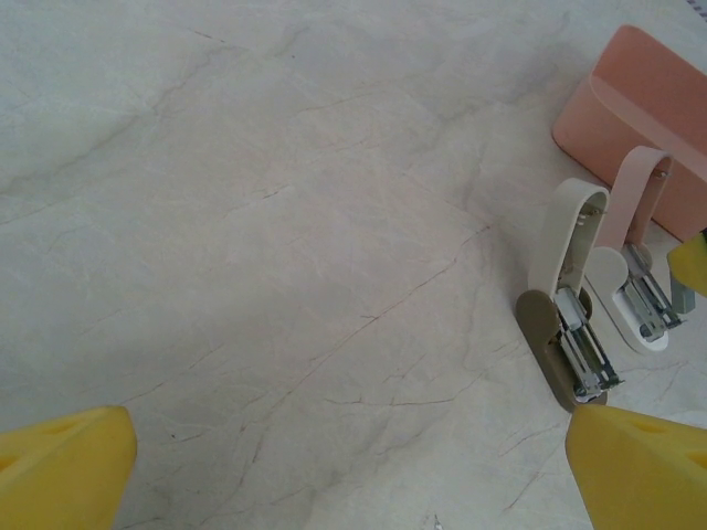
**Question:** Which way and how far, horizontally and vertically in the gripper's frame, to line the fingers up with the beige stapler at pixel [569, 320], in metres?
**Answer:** Shift 0.109 metres to the right and 0.045 metres down.

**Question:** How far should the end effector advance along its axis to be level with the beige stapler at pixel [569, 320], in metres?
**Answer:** 0.112 metres ahead.

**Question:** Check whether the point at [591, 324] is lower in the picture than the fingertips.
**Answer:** No.

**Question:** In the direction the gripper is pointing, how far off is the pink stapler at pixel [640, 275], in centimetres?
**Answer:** Still 14.8 centimetres.

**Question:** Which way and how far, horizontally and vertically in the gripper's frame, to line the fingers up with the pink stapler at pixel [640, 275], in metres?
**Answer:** The in-plane displacement from the gripper axis to the pink stapler at pixel [640, 275] amounts to 0.165 metres to the right and 0.039 metres down.

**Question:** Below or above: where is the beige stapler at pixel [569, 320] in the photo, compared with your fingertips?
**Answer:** In the photo, the beige stapler at pixel [569, 320] is above the fingertips.

